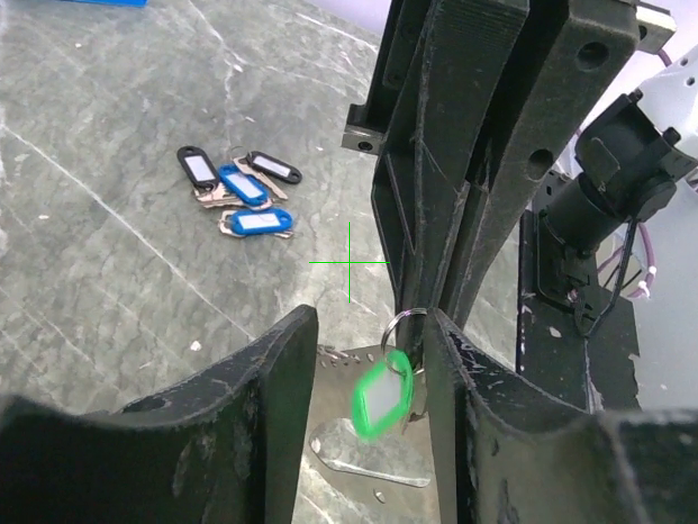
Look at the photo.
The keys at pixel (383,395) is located three centimetres from the end effector's fingertips.
